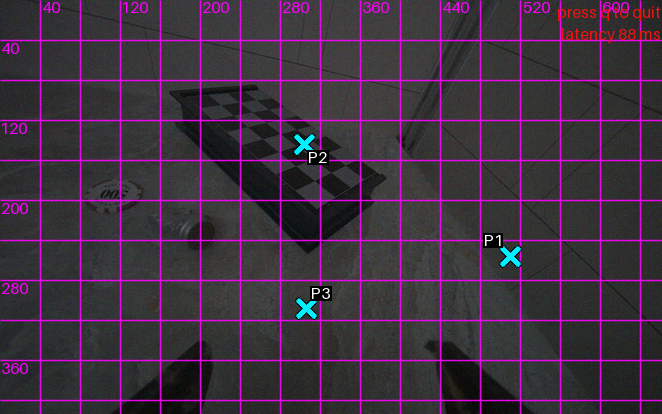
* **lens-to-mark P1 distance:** 315 mm
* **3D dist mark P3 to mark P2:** 178 mm
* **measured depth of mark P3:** 189 mm
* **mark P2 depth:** 281 mm
